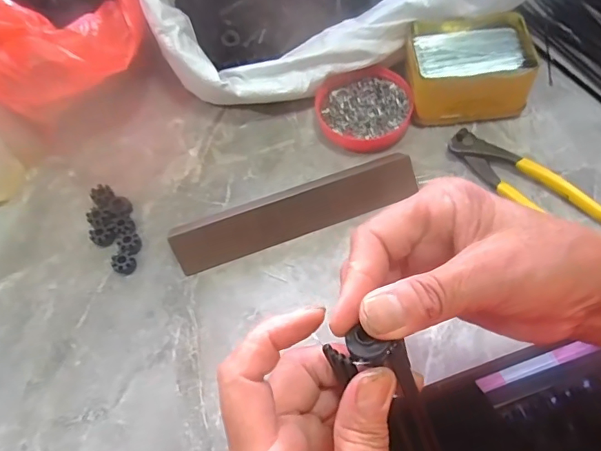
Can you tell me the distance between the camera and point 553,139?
1.476 ft

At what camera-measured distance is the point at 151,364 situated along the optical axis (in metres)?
0.388

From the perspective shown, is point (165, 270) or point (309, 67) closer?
point (165, 270)

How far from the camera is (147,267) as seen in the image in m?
0.435

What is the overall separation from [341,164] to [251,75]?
12.2 cm

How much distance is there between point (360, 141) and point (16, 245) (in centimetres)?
32.7

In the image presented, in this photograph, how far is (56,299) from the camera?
1.408 feet

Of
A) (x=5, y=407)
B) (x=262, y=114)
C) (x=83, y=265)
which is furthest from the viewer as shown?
(x=262, y=114)

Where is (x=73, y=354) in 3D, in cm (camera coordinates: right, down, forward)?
(-18.1, 10.6, 40.2)

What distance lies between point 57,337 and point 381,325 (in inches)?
12.83

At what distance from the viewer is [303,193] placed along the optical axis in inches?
17.35

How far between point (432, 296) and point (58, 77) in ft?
1.285

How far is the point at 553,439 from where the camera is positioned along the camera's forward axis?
37.43 inches

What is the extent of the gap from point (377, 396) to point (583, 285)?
0.101m

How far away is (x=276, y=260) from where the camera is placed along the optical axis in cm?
42.3

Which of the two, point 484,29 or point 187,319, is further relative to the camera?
point 484,29

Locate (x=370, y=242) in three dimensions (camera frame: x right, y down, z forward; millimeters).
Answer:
(32, 8, 214)

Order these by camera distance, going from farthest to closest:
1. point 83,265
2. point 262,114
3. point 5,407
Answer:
point 262,114 > point 83,265 > point 5,407

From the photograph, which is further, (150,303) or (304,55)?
(304,55)

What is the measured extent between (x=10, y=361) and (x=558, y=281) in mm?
412

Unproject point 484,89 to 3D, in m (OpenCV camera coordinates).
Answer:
(0.169, -0.123, 0.441)

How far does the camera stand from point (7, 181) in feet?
1.605

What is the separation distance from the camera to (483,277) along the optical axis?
191 mm
